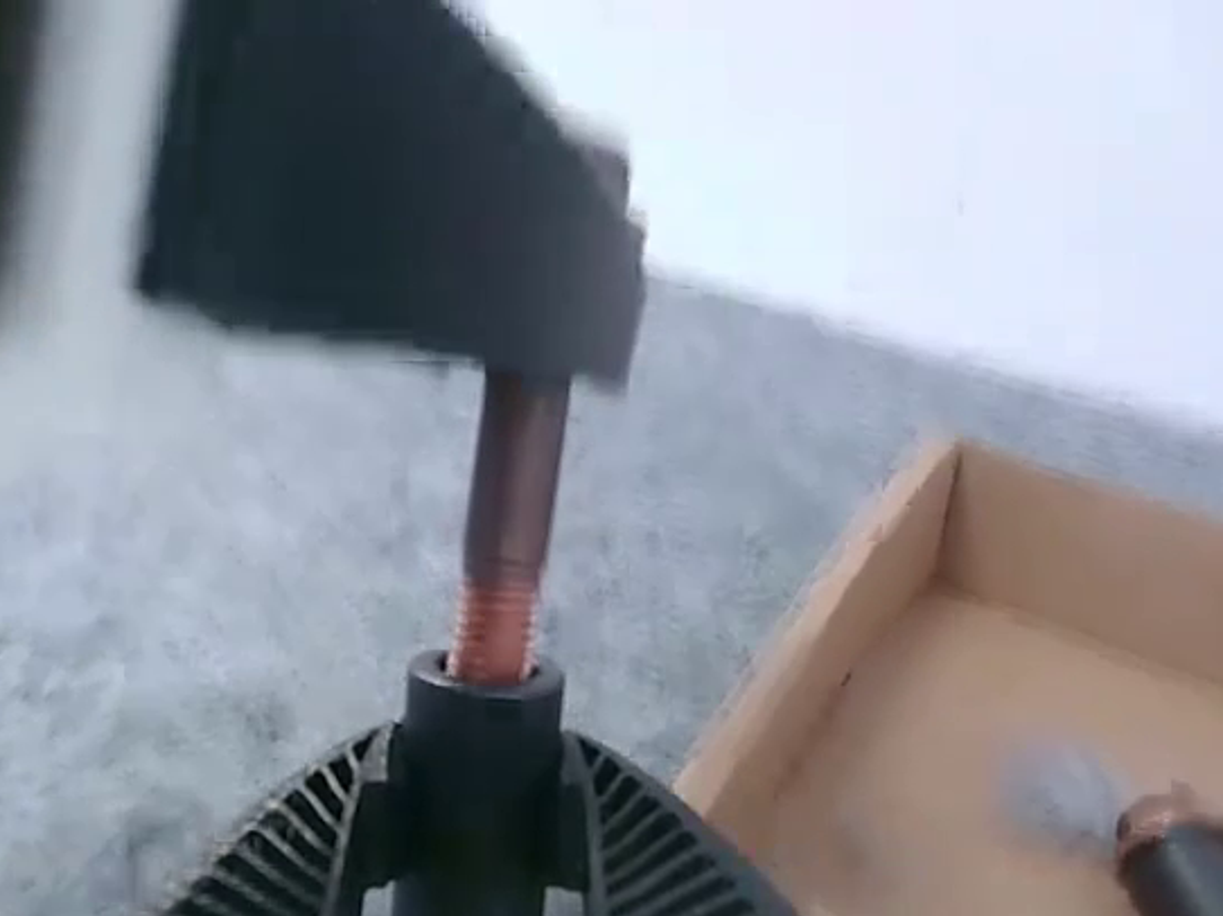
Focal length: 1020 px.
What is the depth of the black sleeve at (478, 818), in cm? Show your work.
Actual span: about 1.9 cm
Edge pixels: (394, 812), (560, 824)
Span in pixels = sqrt((560 - 394)^2 + (824 - 812)^2) = 166 px
Depth = focal length * actual span / span in pixels = 1020 * 1.9 / 166 = 11.7 cm
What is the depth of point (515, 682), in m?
0.115
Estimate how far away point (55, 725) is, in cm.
20.7
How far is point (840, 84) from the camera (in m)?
0.365
